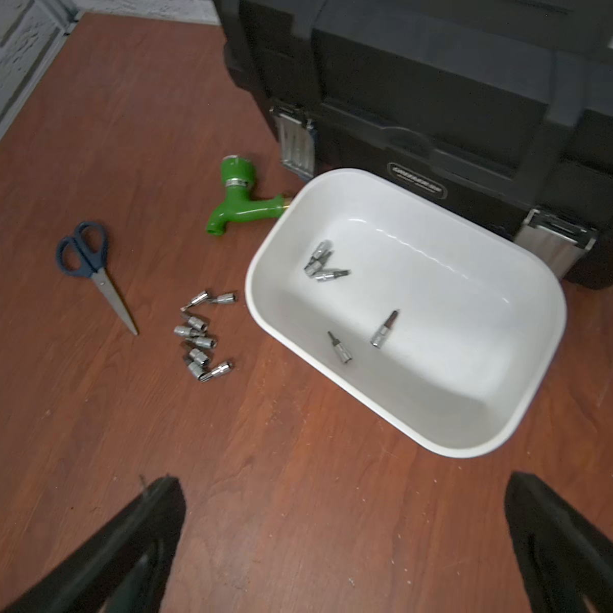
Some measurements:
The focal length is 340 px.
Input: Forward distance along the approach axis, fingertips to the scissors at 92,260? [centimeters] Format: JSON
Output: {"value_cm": 31.8}
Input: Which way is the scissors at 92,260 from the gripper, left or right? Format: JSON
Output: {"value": "left"}
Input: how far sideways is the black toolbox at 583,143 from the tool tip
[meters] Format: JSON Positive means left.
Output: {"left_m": -0.137}
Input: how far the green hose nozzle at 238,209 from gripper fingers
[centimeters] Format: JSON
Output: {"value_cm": 33.9}
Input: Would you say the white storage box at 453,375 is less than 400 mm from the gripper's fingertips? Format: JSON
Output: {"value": true}
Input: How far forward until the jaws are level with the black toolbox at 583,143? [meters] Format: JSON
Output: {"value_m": 0.159}
